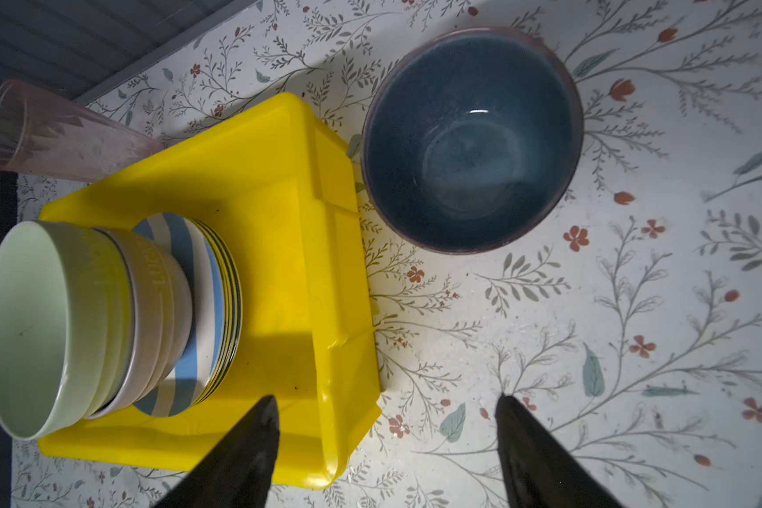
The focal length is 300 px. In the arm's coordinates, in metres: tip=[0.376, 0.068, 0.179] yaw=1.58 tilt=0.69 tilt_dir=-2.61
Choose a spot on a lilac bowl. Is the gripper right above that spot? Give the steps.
Lilac bowl: at (159, 301)
Going straight down, the gripper lands at: (461, 330)
Offset right in the image ~ -0.238 m
Offset up in the image ~ 0.022 m
Image right, in the arm's axes = (cos(yaw), sin(yaw)) = (cos(1.58), sin(1.58)) = (-0.009, 1.000)
Image up, in the arm's axes = (-sin(yaw), cos(yaw)) = (-1.000, -0.009)
Move = offset right * image right + offset up * image up = -0.238 * (-0.009, 1.000) + 0.022 * (-1.000, -0.009) = (-0.020, -0.238) m
Target = tip + move = (0.376, 0.068) + (-0.020, -0.238) = (0.356, -0.170) m
Length of the move = sqrt((-0.020)**2 + (-0.238)**2) = 0.239 m
Lined up (within 0.02 m)? 0.239 >= 0.02, so no
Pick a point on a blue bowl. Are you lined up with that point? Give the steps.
Blue bowl: at (471, 141)
Going straight down, the gripper lands at: (461, 330)
Offset right in the image ~ 0.014 m
Offset up in the image ~ 0.149 m
Image right, in the arm's axes = (cos(yaw), sin(yaw)) = (cos(1.58), sin(1.58)) = (-0.009, 1.000)
Image up, in the arm's axes = (-sin(yaw), cos(yaw)) = (-1.000, -0.009)
Move = offset right * image right + offset up * image up = 0.014 * (-0.009, 1.000) + 0.149 * (-1.000, -0.009) = (-0.149, 0.013) m
Target = tip + move = (0.376, 0.068) + (-0.149, 0.013) = (0.227, 0.081) m
Length of the move = sqrt((-0.149)**2 + 0.013**2) = 0.150 m
Lined up (within 0.02 m)? 0.150 >= 0.02, so no
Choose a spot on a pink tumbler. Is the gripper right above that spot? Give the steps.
Pink tumbler: at (58, 141)
Going straight down, the gripper lands at: (461, 330)
Offset right in the image ~ -0.369 m
Offset up in the image ~ 0.167 m
Image right, in the arm's axes = (cos(yaw), sin(yaw)) = (cos(1.58), sin(1.58)) = (-0.009, 1.000)
Image up, in the arm's axes = (-sin(yaw), cos(yaw)) = (-1.000, -0.009)
Move = offset right * image right + offset up * image up = -0.369 * (-0.009, 1.000) + 0.167 * (-1.000, -0.009) = (-0.164, -0.371) m
Target = tip + move = (0.376, 0.068) + (-0.164, -0.371) = (0.212, -0.303) m
Length of the move = sqrt((-0.164)**2 + (-0.371)**2) = 0.406 m
Lined up (within 0.02 m)? 0.406 >= 0.02, so no
